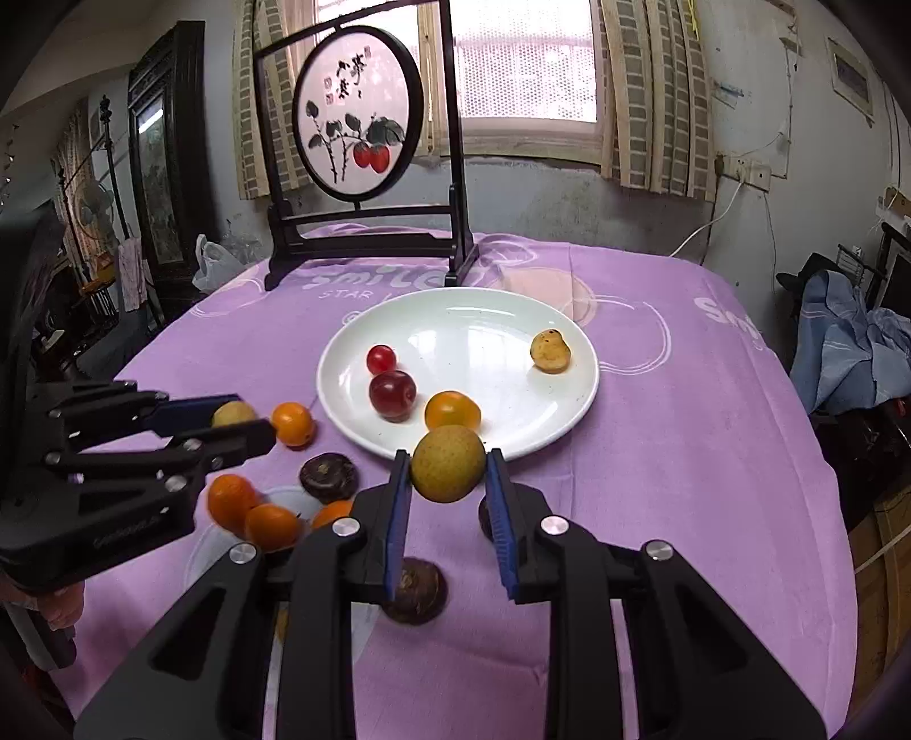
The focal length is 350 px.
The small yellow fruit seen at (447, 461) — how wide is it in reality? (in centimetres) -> My estimate is 2.4 centimetres.
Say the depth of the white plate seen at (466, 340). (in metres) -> Somewhere near 0.375 metres.
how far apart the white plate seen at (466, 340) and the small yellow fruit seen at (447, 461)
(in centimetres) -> It comes to 27.3 centimetres.
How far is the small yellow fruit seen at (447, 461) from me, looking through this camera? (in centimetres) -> It's about 10.9 centimetres away.
